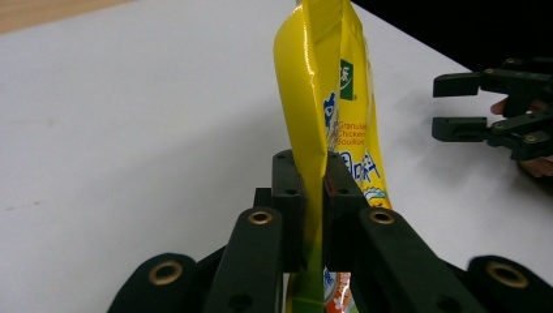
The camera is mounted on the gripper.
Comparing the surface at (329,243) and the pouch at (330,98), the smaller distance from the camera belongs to the surface at (329,243).
